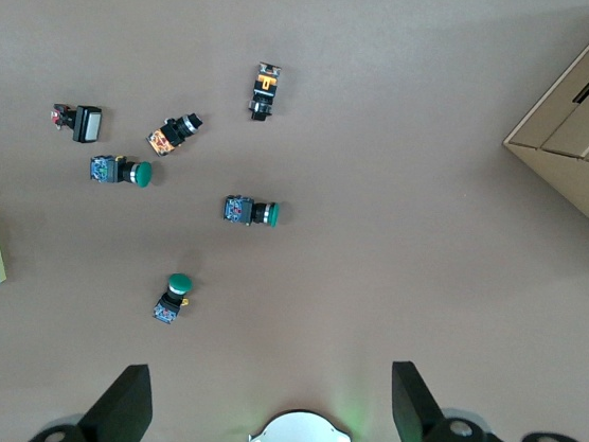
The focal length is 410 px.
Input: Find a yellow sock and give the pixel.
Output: Not in this picture
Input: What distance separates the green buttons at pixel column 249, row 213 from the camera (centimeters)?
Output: 60.9
